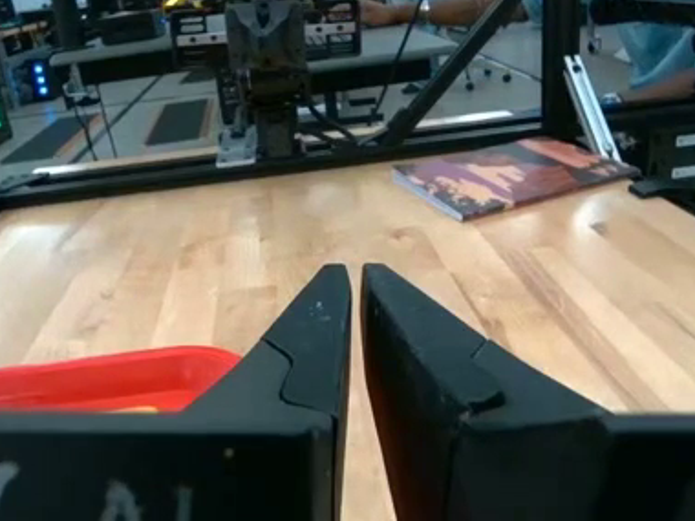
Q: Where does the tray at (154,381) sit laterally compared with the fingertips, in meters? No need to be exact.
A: For the tray at (154,381): 0.11 m to the left.
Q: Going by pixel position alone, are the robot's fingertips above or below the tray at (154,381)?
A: In the photo, the robot's fingertips are above the tray at (154,381).
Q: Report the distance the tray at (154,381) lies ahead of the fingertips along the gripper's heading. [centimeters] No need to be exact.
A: Still 23 cm.
